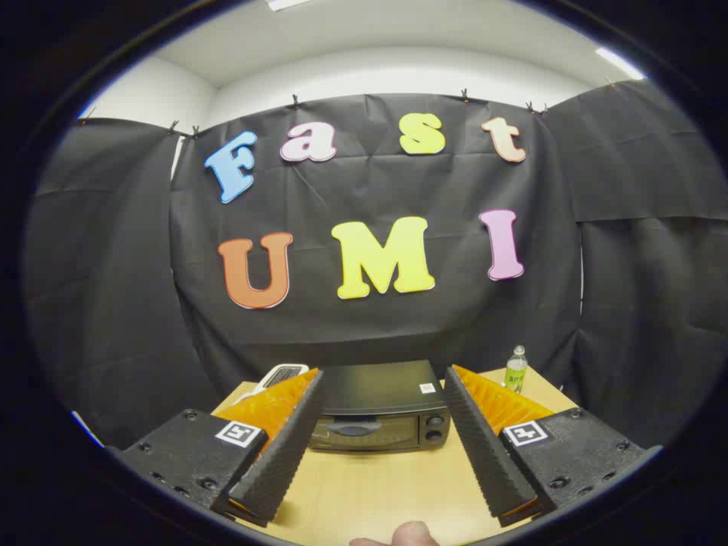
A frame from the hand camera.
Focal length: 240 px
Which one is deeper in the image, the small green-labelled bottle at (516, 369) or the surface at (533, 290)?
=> The surface at (533, 290)
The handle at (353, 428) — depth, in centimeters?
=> 38.3 cm
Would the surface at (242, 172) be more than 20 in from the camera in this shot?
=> Yes
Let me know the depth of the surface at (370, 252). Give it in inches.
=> 33.7 in
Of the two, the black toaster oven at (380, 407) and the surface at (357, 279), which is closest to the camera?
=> The black toaster oven at (380, 407)
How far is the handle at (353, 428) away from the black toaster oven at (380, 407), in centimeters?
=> 7.7 cm
